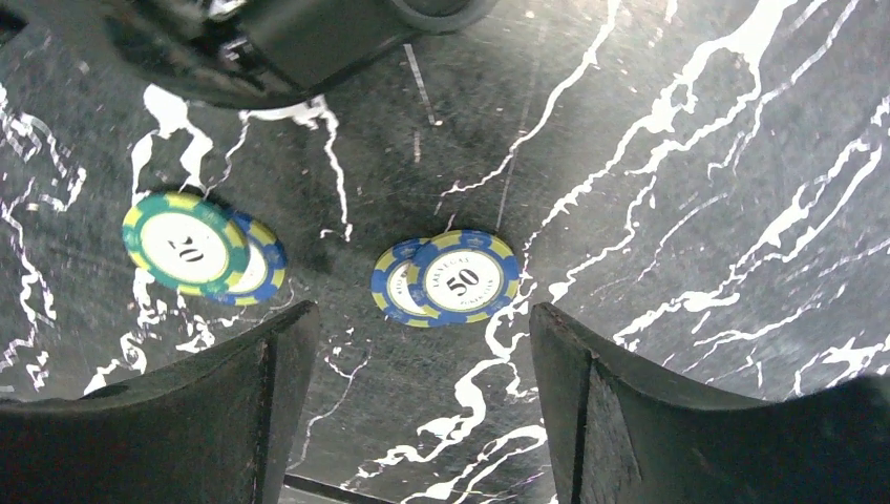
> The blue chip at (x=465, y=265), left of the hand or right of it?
right
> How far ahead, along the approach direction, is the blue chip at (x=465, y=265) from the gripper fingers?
1.6 centimeters
